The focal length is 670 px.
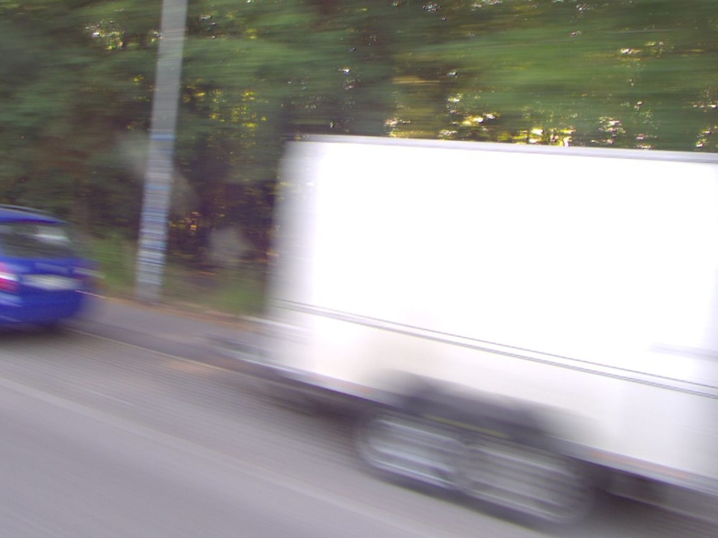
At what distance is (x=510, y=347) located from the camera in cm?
462

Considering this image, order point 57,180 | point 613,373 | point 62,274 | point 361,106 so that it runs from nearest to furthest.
point 613,373
point 62,274
point 361,106
point 57,180

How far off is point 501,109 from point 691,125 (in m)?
1.77

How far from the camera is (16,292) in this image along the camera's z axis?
7.06 metres

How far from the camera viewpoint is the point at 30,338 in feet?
26.0

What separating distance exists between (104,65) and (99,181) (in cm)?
264

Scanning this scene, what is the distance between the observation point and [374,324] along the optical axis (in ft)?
16.7

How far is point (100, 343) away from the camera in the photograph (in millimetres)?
8161

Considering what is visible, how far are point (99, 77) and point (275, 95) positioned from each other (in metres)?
4.64

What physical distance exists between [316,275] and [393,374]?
3.19 feet

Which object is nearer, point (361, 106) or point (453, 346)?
point (453, 346)

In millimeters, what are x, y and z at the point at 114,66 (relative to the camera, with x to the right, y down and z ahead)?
(-4156, -3305, 11084)

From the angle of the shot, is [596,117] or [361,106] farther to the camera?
[361,106]

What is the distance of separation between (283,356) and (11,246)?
353cm

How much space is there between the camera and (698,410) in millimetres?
4142

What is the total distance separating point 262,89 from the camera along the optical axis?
911 cm

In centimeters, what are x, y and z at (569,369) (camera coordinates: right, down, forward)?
(135, 62, 448)

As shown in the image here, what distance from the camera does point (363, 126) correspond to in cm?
990

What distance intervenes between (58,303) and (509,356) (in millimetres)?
5237

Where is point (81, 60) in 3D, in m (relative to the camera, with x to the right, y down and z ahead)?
(-4.85, -3.51, 11.38)

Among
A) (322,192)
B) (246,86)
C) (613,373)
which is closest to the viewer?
(613,373)

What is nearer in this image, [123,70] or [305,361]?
[305,361]

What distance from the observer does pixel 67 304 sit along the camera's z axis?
7.55 meters
